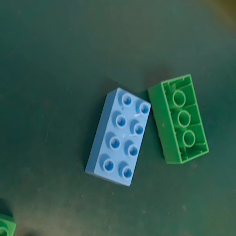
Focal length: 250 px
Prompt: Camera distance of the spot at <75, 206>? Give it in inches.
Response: approximately 7.4 in

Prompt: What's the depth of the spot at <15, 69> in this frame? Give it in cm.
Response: approximately 17.9 cm

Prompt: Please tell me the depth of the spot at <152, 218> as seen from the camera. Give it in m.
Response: approximately 0.220 m

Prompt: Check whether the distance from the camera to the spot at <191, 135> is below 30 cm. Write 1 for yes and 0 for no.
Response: 1

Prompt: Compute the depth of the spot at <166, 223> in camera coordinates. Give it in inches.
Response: approximately 8.9 in

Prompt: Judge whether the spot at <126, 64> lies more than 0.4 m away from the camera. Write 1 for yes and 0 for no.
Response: 0

